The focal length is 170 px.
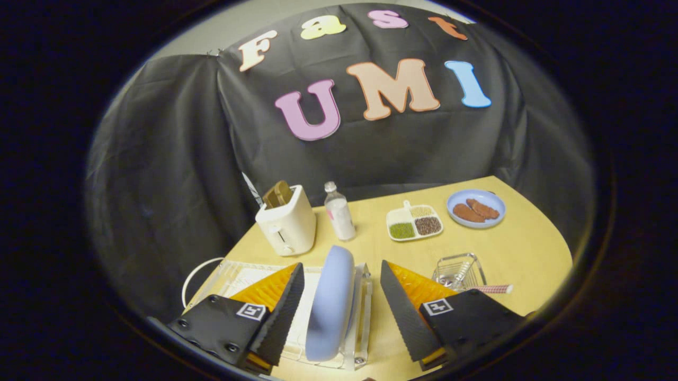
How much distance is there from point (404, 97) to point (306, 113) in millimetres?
463

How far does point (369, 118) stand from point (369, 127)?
0.169ft

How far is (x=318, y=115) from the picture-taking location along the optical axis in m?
0.728

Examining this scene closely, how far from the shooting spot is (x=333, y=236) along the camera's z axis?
0.542 m

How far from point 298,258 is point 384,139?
653 mm

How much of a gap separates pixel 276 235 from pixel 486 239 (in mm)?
593

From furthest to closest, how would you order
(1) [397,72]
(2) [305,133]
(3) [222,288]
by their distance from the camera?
(2) [305,133] → (1) [397,72] → (3) [222,288]

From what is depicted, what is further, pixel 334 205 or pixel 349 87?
pixel 349 87

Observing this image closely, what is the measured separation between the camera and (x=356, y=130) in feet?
2.415

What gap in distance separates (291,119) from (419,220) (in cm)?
76.6

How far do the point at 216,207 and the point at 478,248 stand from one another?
3.666 feet

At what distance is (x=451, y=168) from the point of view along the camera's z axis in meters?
0.703

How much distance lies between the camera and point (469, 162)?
2.140ft

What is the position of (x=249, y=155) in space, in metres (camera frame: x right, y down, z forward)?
(-0.533, -0.275, 0.865)

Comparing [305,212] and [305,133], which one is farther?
[305,133]

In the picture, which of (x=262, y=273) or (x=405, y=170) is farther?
(x=405, y=170)

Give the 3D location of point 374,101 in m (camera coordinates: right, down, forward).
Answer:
(0.137, -0.482, 0.647)

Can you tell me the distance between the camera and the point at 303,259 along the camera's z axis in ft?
1.586

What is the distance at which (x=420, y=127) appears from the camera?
0.659m

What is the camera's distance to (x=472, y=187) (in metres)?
0.571

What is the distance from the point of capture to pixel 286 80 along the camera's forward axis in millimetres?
642

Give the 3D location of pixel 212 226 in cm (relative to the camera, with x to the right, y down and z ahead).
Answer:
(-68.6, 17.5, 70.8)

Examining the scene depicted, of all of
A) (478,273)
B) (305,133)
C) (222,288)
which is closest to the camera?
(478,273)
